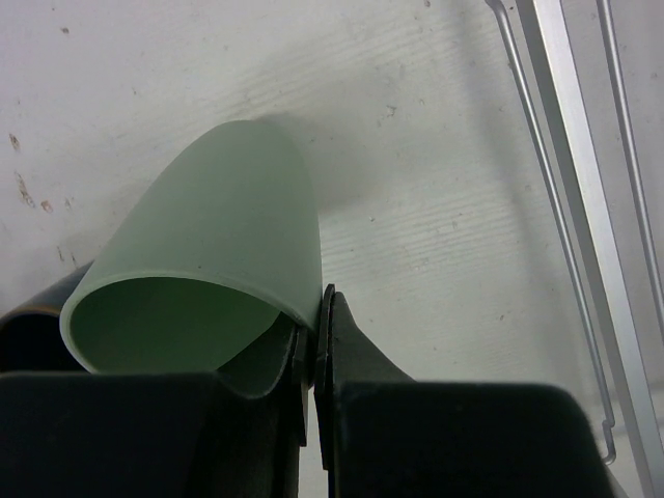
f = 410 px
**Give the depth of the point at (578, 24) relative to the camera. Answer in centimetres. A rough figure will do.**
18 cm

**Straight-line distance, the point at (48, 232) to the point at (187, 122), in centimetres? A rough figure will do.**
12 cm

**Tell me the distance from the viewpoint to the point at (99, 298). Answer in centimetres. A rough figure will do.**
12 cm

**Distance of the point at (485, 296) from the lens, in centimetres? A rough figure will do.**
24 cm

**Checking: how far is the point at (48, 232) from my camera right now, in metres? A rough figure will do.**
0.24 m

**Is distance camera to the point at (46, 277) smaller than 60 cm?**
Yes

